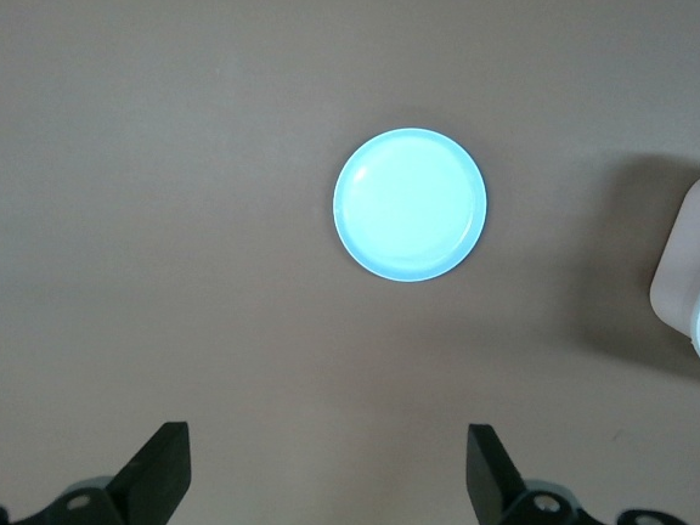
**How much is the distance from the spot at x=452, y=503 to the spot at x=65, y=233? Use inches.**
25.5in

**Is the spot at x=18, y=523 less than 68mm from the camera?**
no

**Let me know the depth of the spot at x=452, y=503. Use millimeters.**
645mm

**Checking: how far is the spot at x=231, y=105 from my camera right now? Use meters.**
0.595m

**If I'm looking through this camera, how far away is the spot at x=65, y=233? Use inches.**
25.2in

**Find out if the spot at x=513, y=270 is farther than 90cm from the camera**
no

